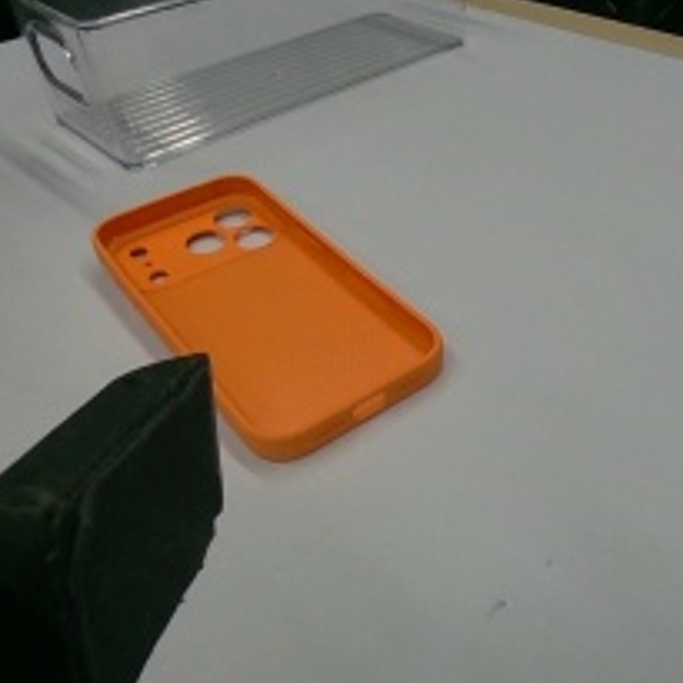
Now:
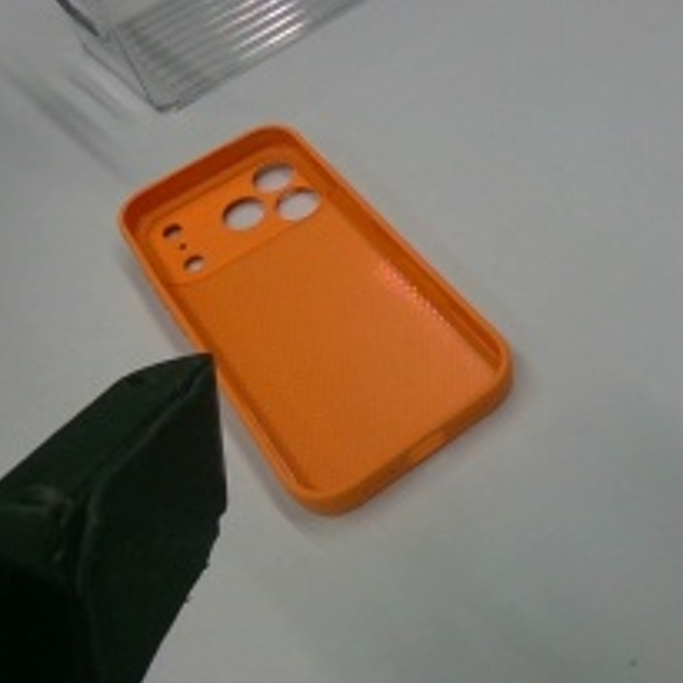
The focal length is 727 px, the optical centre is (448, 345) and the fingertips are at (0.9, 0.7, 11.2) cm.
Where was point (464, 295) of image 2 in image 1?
[402, 303]
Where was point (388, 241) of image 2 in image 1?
[338, 262]
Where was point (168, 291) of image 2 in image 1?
[136, 294]
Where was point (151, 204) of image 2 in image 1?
[122, 228]
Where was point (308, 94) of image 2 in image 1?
[266, 162]
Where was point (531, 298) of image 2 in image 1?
[460, 306]
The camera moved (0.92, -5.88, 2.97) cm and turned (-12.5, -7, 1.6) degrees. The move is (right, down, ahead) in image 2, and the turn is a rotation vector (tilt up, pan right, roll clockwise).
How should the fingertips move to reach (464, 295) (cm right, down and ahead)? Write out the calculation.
Match in image 1: (402, 303)
Lens distortion: small
Without the rotation = (402, 303) rotated by (12.5, 7, -1.6) degrees = (488, 139)
Parallax in y = 139 − 295 = -156 px
Pixels from centre = 139 − 345 = -206 px
Depth = (focal length × move down − pixels from centre × move ahead) / parallax = (727 × (-5.88) − (-206) × 2.97) / (-156) = (-4274.76 − (-611.82)) / (-156) = -3662.94 / (-156) = 23.5 cm
Right of the camera = (x − centre x) × depth / focal length = (464 − 448) × 23.5 / 727 = 0.5 cm
Down from the camera = (y − centre y) × depth / focal length = (295 − 345) × 23.5 / 727 = -1.6 cm
Offset = (right, down, depth) − fingertips = (0.5, -1.6, 23.5) − (0.9, 0.7, 11.2) = (-0.4, -2.3, 12.3) cm
Between the fingers? no
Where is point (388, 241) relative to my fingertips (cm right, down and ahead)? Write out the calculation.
Match in image 1: (338, 262)
Lens distortion: small
Without the rotation = (338, 262) rotated by (12.5, 7, -1.6) degrees = (420, 98)
Parallax in y = 98 − 241 = -143 px
Pixels from centre = 98 − 345 = -247 px
Depth = (focal length × move down − pixels from centre × move ahead) / parallax = (727 × (-5.88) − (-247) × 2.97) / (-143) = (-4274.76 − (-733.59)) / (-143) = -3541.17 / (-143) = 24.8 cm
Right of the camera = (x − centre x) × depth / focal length = (388 − 448) × 24.8 / 727 = -2.0 cm
Down from the camera = (y − centre y) × depth / focal length = (241 − 345) × 24.8 / 727 = -3.5 cm
Offset = (right, down, depth) − fingertips = (-2.0, -3.5, 24.8) − (0.9, 0.7, 11.2) = (-2.9, -4.2, 13.6) cm
Between the fingers? no
